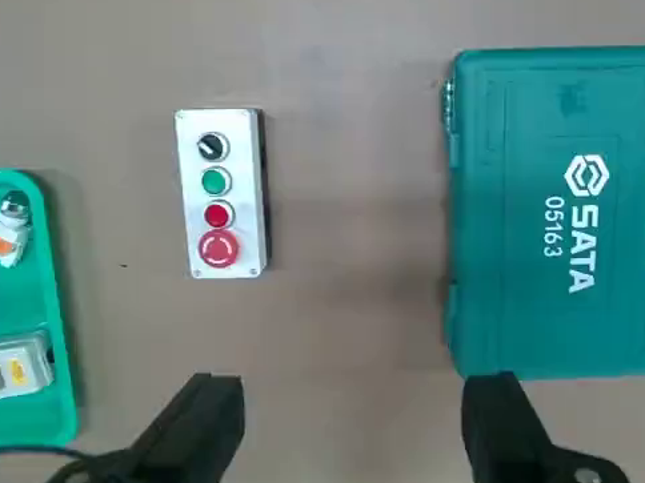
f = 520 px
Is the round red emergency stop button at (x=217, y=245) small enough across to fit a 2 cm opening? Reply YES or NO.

NO

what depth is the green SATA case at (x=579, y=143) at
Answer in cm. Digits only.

50

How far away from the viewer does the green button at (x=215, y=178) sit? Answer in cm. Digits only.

50

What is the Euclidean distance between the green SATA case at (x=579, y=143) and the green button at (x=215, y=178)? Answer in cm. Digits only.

36

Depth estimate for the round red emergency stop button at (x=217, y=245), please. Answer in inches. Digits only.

20

